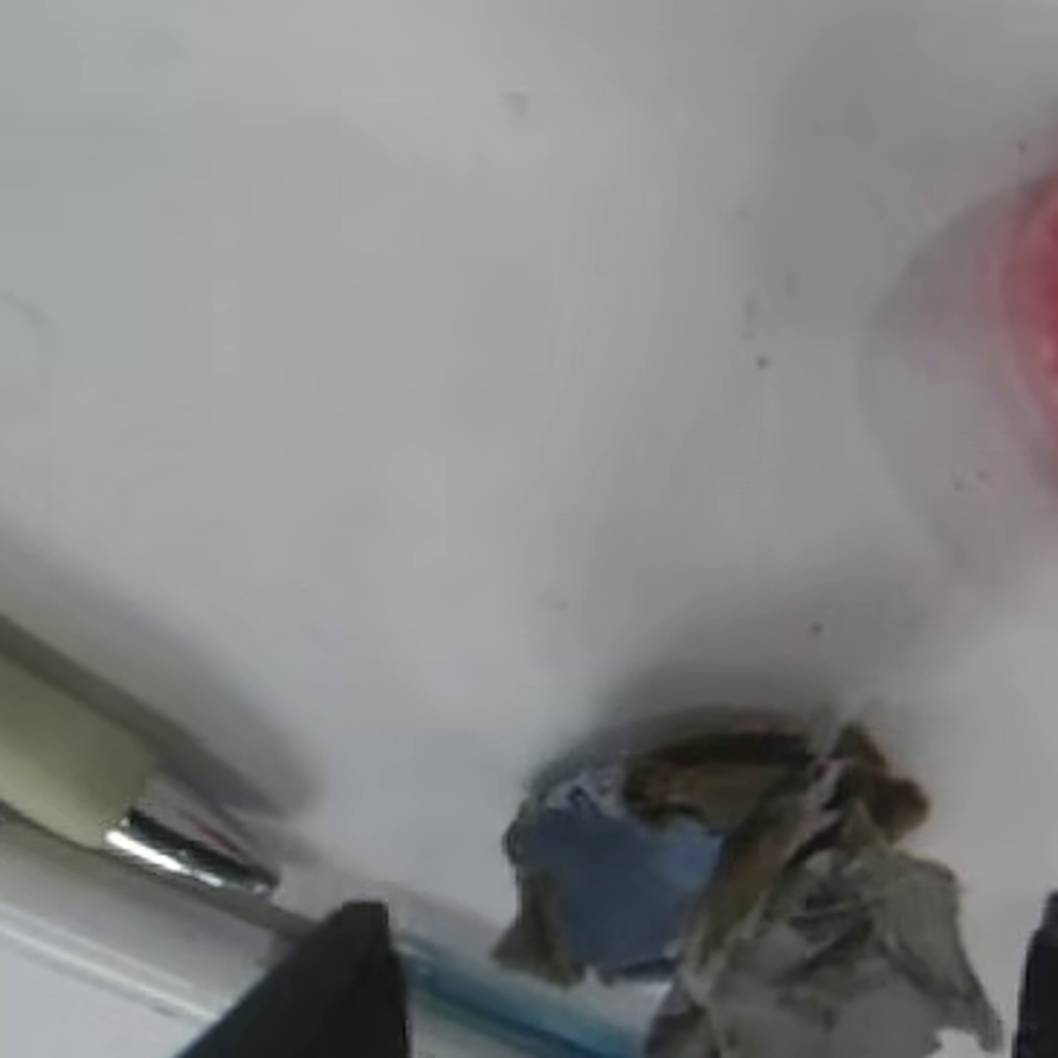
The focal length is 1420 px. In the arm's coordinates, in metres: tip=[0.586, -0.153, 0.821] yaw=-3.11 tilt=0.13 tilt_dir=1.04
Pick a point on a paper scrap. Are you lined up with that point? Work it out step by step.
Paper scrap: at (740, 911)
Going straight down, the gripper lands at: (705, 938)
Error right in the image ≈ 0.003 m
Error up in the image ≈ 0.004 m
Image right, in the arm's axes = (cos(yaw), sin(yaw)) = (cos(-3.11), sin(-3.11)) = (-1.000, -0.032)
Image up, in the arm's axes = (-sin(yaw), cos(yaw)) = (0.032, -1.000)
Move = error right × image right + error up × image up = 0.003 × (-1.000, -0.032) + 0.004 × (0.032, -1.000) = (-0.003, -0.004) m
Goal = tip + move = (0.586, -0.153) + (-0.003, -0.004) = (0.583, -0.157) m
Length of the move = √((-0.003)² + (-0.004)²) = 0.005 m
Lined up (within 0.02 m)? 0.005 < 0.02, so yes
